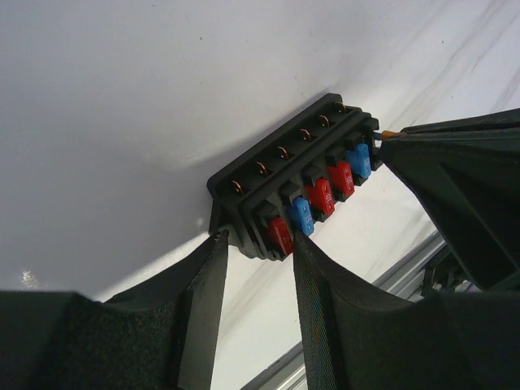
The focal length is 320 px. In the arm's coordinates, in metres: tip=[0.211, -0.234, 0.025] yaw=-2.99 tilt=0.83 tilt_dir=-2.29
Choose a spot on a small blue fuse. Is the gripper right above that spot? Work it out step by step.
Small blue fuse: at (298, 211)
Going straight down, the gripper lands at: (246, 234)
Gap right in the image ≈ 0.013 m
Gap up in the image ≈ 0.014 m
Image right, in the arm's axes = (cos(yaw), sin(yaw)) = (cos(-2.99), sin(-2.99)) = (-0.989, -0.151)
Image up, in the arm's axes = (-sin(yaw), cos(yaw)) = (0.151, -0.989)
Move = gap right * image right + gap up * image up = 0.013 * (-0.989, -0.151) + 0.014 * (0.151, -0.989) = (-0.011, -0.016) m
New position = tip + move = (0.211, -0.234) + (-0.011, -0.016) = (0.200, -0.250) m
Length of the move = sqrt((-0.011)^2 + (-0.016)^2) = 0.019 m
Lined up (within 0.02 m)? 0.019 < 0.02, so yes
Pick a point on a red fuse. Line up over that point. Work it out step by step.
Red fuse: at (320, 195)
Going straight down, the gripper lands at: (246, 234)
Gap right in the image ≈ 0.028 m
Gap up in the image ≈ 0.018 m
Image right, in the arm's axes = (cos(yaw), sin(yaw)) = (cos(-2.99), sin(-2.99)) = (-0.989, -0.151)
Image up, in the arm's axes = (-sin(yaw), cos(yaw)) = (0.151, -0.989)
Move = gap right * image right + gap up * image up = 0.028 * (-0.989, -0.151) + 0.018 * (0.151, -0.989) = (-0.025, -0.022) m
New position = tip + move = (0.211, -0.234) + (-0.025, -0.022) = (0.186, -0.256) m
Length of the move = sqrt((-0.025)^2 + (-0.022)^2) = 0.033 m
Lined up already (within 0.02 m)? 0.033 >= 0.02, so no
